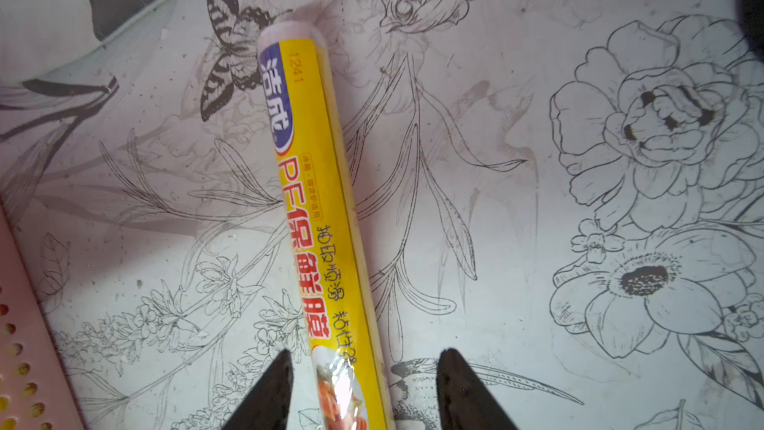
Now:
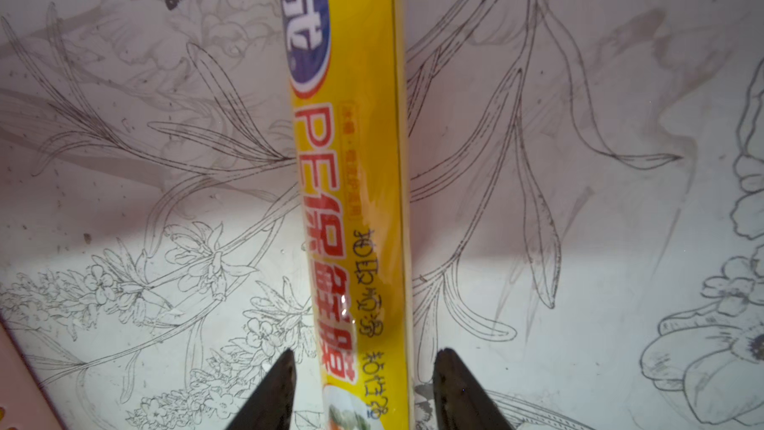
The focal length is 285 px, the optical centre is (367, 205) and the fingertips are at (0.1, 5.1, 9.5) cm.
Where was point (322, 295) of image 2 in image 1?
[303, 277]
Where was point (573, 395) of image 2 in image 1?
[511, 351]
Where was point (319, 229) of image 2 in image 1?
[297, 231]
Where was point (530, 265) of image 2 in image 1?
[452, 249]
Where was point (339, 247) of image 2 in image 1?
[309, 239]
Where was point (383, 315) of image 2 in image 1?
[342, 282]
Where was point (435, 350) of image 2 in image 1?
[400, 331]
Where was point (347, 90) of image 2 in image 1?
[305, 146]
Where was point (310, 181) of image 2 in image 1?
[289, 202]
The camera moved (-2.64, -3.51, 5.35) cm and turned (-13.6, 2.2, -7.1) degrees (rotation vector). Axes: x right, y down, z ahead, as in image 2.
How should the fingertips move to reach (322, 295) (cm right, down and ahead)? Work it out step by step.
In image 1: (303, 277)
Lens distortion: small
Without the rotation = (303, 277) rotated by (13.6, -2.2, 7.1) degrees = (289, 199)
Shift in y = 199 − 295 = -96 px
Pixels from centre = 199 − 205 = -6 px
Depth = (focal length × move down − pixels from centre × move ahead) ÷ shift = (285 × (-3.51) − (-6) × 5.35) ÷ (-96) = (-1000.35 − (-32.1)) ÷ (-96) = -968.25 ÷ (-96) = 10.1 cm
Right of the camera ≈ -1.6 cm
Down from the camera ≈ 3.0 cm
Offset = (right, down, depth) − fingertips = (-1.6, 3.0, 10.1) − (0.1, 5.1, 9.5) = (-1.7, -2.1, 0.6) cm
Would the fingertips close on that exact spot? maybe
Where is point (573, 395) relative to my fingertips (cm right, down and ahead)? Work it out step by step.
In image 1: (511, 351)
Lens distortion: small
Without the rotation = (511, 351) rotated by (13.6, -2.2, 7.1) degrees = (472, 286)
Shift in y = 286 − 395 = -109 px
Pixels from centre = 286 − 205 = 81 px
Depth = (focal length × move down − pixels from centre × move ahead) ÷ shift = (285 × (-3.51) − 81 × 5.35) ÷ (-109) = (-1000.35 − 433.35) ÷ (-109) = -1433.7 ÷ (-109) = 13.2 cm
Right of the camera ≈ 9.6 cm
Down from the camera ≈ 8.3 cm
Offset = (right, down, depth) − fingertips = (9.6, 8.3, 13.2) − (0.1, 5.1, 9.5) = (9.5, 3.2, 3.7) cm
Would the fingertips close on that exact spot? no
